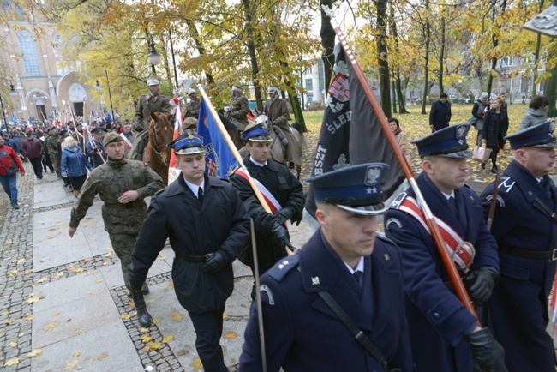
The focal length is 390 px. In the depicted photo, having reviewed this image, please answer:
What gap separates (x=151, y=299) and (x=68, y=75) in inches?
2869

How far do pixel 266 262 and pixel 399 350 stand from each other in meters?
2.44

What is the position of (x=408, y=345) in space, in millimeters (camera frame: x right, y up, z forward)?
(701, -864, 2131)

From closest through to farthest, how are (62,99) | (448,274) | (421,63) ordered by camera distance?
(448,274) → (421,63) → (62,99)

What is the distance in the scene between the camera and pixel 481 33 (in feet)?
32.2

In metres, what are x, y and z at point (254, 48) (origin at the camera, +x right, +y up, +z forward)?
(-0.72, 4.19, 12.00)

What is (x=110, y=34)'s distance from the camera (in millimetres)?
24016

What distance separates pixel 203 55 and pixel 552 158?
1078cm

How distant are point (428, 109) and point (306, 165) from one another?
108ft

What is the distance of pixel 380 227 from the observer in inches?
313

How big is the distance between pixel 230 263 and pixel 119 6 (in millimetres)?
10645

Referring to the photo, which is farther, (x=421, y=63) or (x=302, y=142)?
(x=421, y=63)

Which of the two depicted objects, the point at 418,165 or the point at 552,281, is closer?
the point at 552,281

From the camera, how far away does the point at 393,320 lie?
6.43ft

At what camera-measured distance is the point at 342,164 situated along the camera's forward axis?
3936 millimetres

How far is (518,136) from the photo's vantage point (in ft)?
10.6

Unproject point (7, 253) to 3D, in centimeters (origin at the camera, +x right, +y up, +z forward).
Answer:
(-591, -147, 859)

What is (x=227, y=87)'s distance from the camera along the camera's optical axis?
1345 centimetres

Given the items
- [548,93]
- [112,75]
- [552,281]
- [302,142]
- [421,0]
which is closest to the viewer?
[552,281]

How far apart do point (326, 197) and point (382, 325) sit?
668 millimetres

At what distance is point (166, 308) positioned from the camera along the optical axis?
550 cm

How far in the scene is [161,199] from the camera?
361cm

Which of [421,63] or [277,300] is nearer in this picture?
[277,300]
